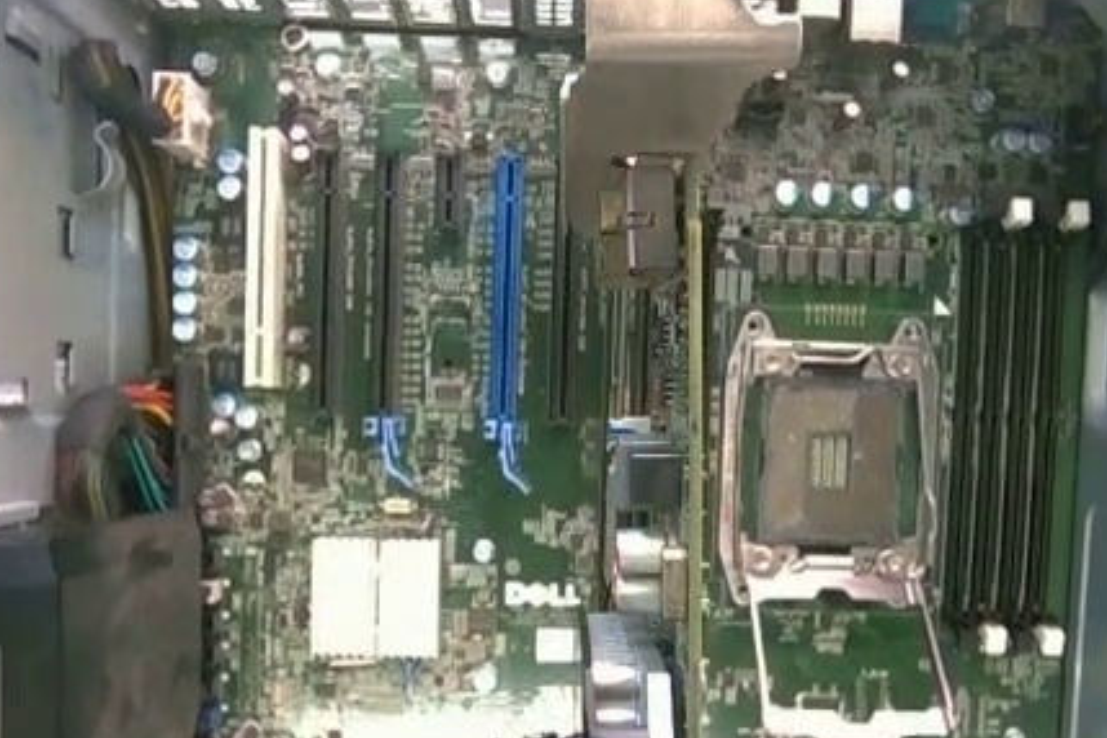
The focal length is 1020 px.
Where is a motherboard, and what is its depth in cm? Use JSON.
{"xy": [450, 458], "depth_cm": 35.6}
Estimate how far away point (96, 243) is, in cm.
31.0
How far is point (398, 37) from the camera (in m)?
0.35
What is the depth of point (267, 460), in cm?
35.3
